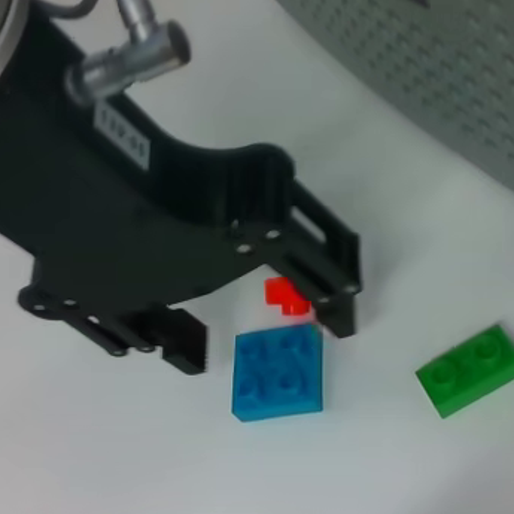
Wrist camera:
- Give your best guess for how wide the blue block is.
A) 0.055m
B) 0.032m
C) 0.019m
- B
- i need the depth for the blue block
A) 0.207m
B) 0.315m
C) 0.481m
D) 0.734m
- B
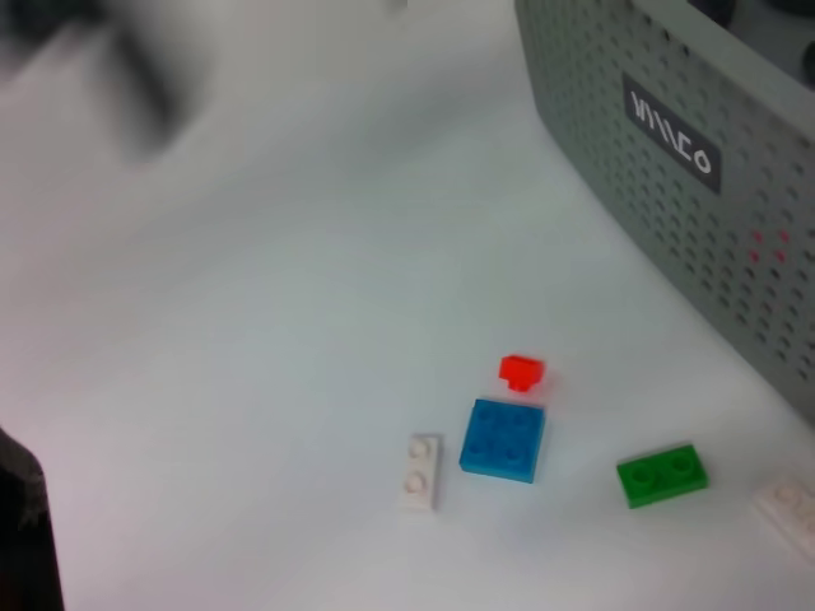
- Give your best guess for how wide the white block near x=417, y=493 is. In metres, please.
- 0.014m.
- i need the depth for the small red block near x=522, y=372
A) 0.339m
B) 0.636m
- A
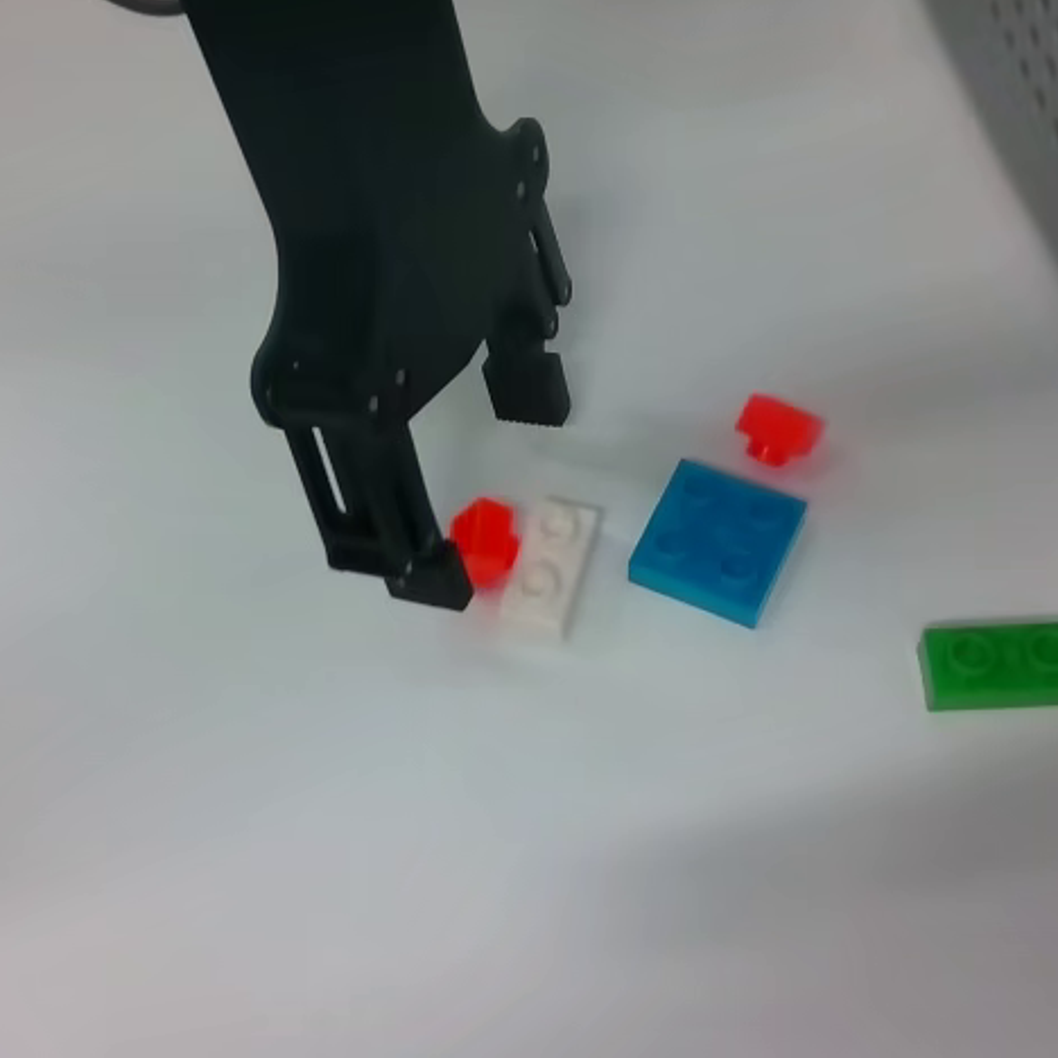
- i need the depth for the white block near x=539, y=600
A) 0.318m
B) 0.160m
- A
